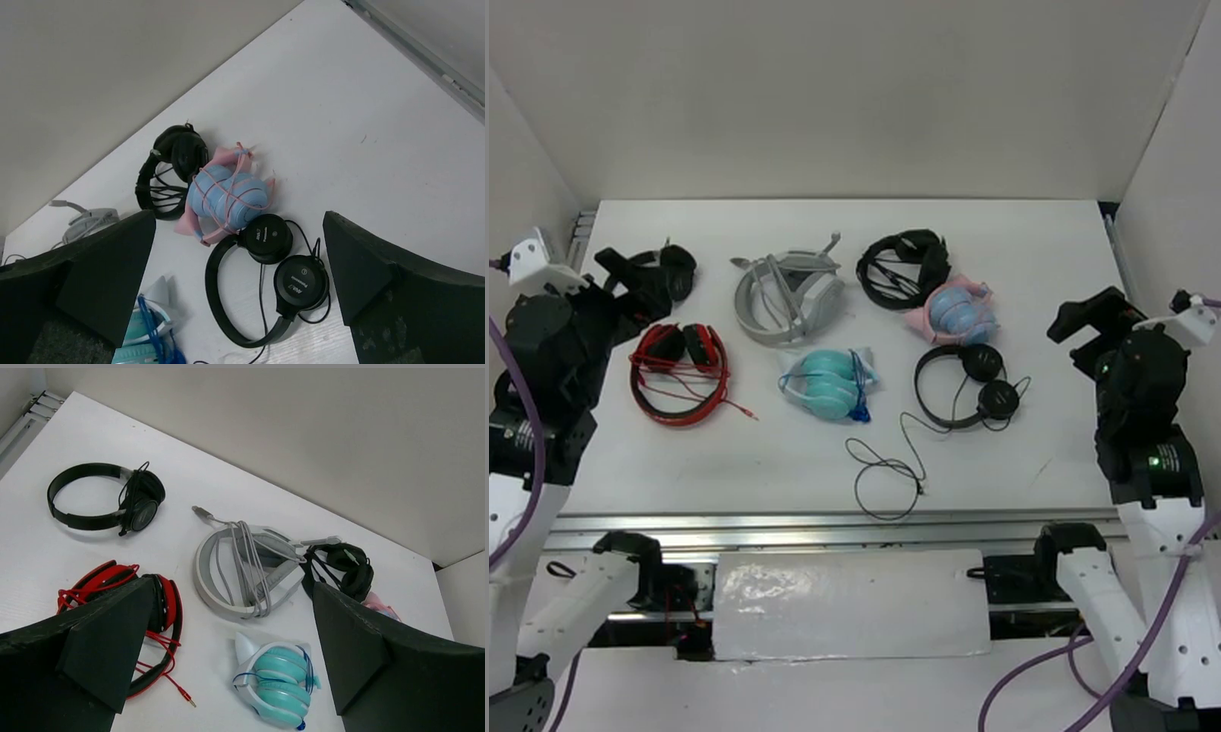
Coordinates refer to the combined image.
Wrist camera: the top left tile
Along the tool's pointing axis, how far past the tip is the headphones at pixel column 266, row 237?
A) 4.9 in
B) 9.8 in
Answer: A
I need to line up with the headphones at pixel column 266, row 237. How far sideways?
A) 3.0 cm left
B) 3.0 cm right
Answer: B
